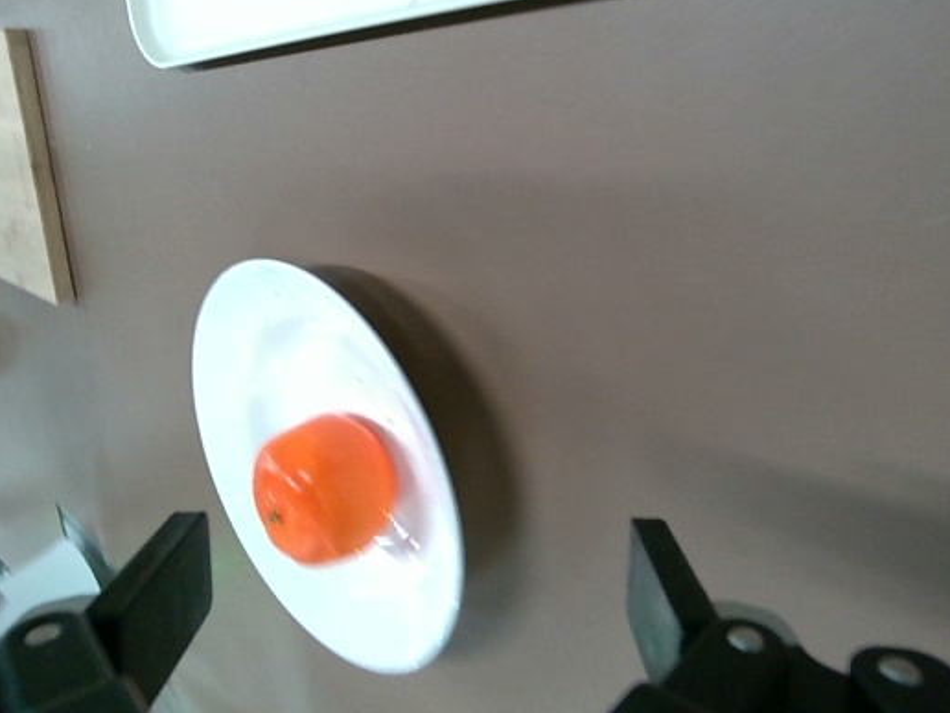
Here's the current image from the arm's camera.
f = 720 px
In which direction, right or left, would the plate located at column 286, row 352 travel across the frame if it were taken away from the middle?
left
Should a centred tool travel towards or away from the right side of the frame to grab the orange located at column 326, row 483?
away from
